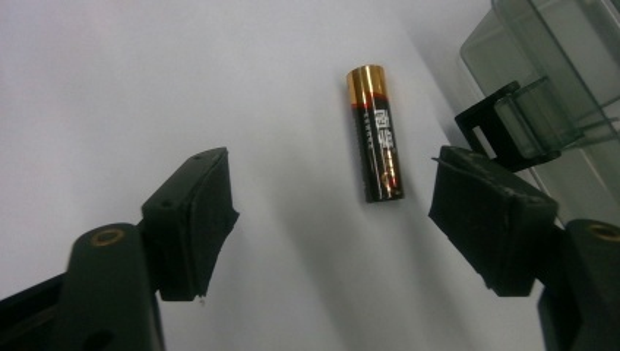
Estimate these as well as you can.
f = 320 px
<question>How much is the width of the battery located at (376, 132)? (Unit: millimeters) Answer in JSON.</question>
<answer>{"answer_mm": 12}</answer>
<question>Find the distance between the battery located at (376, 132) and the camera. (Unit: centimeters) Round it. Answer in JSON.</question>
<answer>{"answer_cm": 11}</answer>
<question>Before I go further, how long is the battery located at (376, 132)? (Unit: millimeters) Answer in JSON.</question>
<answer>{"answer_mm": 50}</answer>
